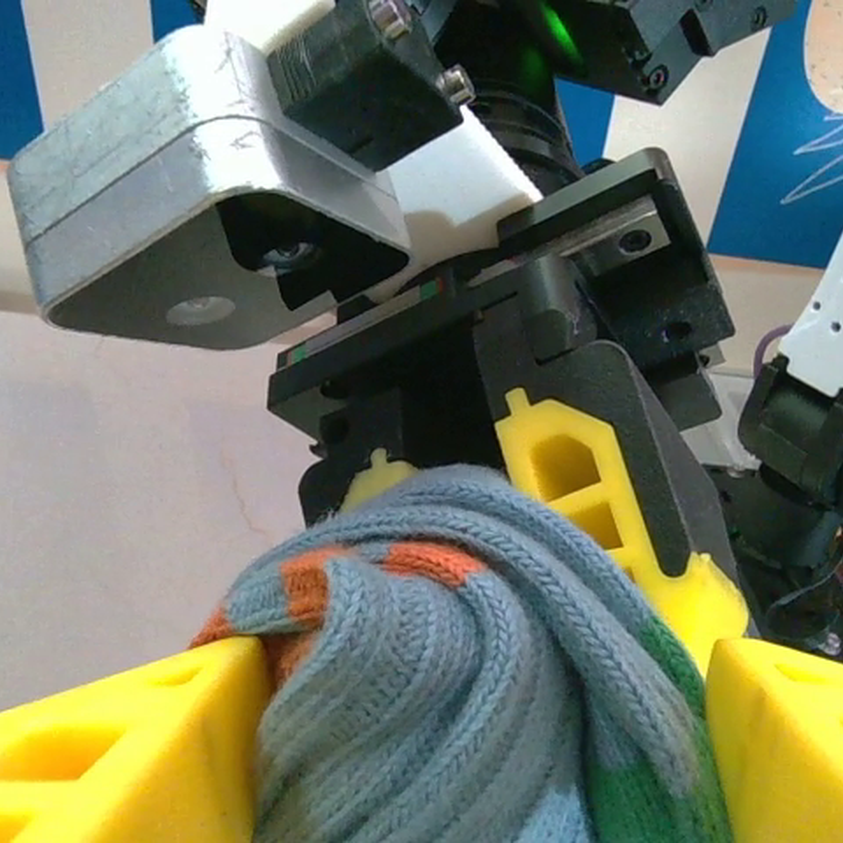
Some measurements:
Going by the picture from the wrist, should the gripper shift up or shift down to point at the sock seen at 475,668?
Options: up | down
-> up
